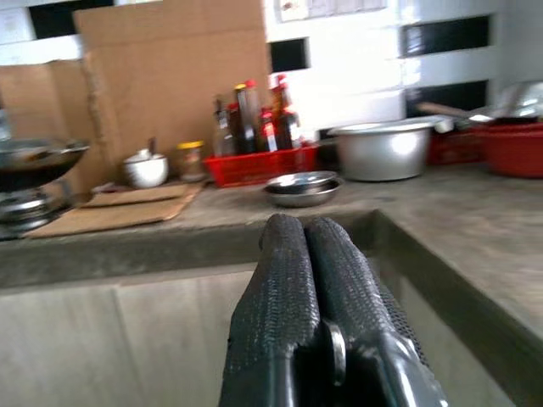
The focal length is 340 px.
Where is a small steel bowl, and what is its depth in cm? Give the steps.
Pixel: (306, 199)
Endpoints: (269, 200), (336, 191)
Apparent size = sqrt((336 - 269)^2 + (200 - 191)^2) = 68 px
True size: about 12.6 cm
Depth = focal length * true size / apparent size = 340 * 12.6 / 68 = 63.0 cm
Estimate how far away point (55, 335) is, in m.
0.653
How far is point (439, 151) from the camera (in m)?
0.887
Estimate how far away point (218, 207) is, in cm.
72.7
